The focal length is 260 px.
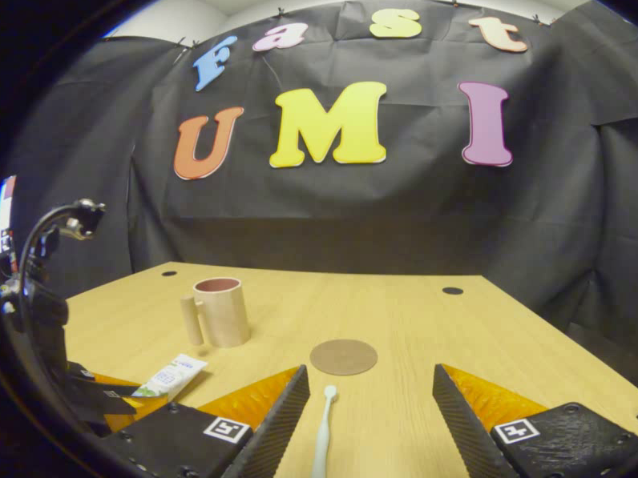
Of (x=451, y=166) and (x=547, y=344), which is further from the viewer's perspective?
(x=451, y=166)

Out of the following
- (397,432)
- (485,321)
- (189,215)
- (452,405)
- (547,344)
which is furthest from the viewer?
(189,215)

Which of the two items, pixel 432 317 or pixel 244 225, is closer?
pixel 432 317

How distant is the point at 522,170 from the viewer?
0.540 m

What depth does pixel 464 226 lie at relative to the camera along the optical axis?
0.626m

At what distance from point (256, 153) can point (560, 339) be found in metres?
0.924

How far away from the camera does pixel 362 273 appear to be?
2.423 feet

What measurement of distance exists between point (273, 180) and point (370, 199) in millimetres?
300

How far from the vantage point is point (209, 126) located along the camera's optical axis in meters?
0.864

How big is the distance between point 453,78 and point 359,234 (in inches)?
25.14

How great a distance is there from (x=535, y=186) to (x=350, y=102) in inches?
24.30

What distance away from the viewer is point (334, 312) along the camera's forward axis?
436 millimetres

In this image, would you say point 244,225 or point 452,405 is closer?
point 452,405

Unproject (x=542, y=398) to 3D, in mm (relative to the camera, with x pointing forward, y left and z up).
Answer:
(136, -211, -183)

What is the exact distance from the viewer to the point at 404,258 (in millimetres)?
693

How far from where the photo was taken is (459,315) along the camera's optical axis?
380 mm

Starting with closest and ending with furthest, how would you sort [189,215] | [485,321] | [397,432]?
1. [397,432]
2. [485,321]
3. [189,215]

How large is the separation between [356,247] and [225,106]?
31.37 inches

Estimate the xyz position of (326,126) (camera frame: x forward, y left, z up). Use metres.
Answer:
(0.708, -0.006, 0.379)

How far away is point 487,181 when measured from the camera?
1.899 feet

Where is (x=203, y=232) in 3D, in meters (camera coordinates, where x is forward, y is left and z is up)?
(0.871, 0.421, 0.031)

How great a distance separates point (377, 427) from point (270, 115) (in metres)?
0.914

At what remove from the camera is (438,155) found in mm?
605
